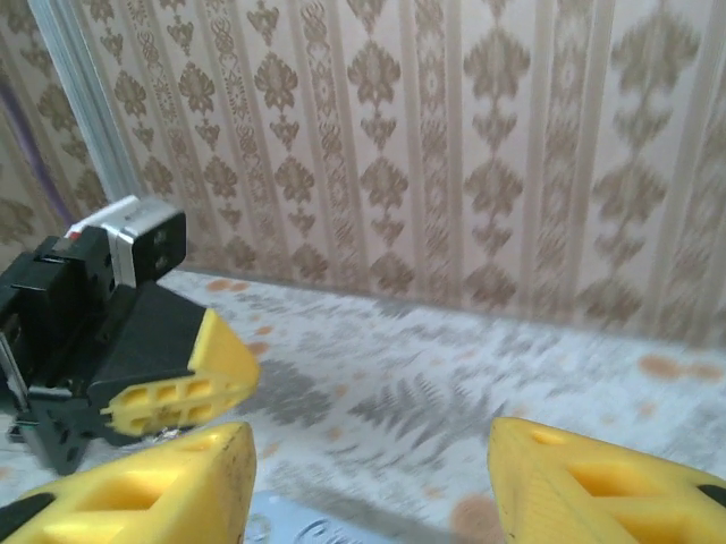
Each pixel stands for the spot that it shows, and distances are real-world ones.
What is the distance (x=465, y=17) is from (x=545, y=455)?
48.8 centimetres

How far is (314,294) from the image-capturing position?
2.195ft

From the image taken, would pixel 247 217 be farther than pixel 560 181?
Yes

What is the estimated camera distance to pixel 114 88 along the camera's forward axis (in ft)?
2.326

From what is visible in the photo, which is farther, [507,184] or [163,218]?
[507,184]

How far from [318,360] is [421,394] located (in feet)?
0.444

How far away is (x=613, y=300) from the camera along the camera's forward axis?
530 millimetres

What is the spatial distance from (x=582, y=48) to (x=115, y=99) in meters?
0.691

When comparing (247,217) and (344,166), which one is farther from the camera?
(247,217)

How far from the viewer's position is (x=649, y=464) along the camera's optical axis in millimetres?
69

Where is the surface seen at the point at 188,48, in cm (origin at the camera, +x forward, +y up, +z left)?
(61.4, 31.3, 24.8)

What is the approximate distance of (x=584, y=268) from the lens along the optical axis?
52.6 cm

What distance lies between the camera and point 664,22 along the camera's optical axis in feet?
1.283

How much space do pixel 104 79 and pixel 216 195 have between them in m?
0.255

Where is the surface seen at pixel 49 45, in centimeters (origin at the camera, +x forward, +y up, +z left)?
(66.6, 34.4, 48.2)

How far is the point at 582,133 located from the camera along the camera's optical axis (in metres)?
0.460

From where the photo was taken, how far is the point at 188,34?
603mm
